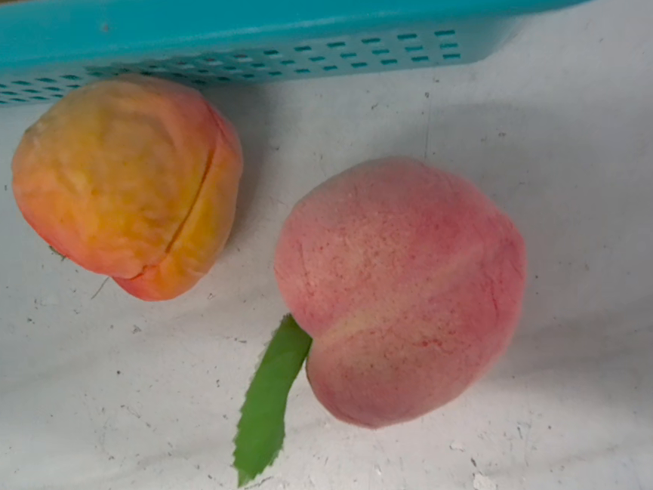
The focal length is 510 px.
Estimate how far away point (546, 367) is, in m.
0.18
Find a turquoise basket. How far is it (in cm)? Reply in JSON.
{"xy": [346, 4], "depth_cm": 9.1}
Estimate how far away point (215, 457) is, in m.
0.21
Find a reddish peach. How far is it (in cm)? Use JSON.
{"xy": [401, 253], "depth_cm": 12.8}
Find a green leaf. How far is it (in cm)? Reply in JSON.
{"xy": [266, 401], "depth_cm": 13.4}
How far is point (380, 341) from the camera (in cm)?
12.9
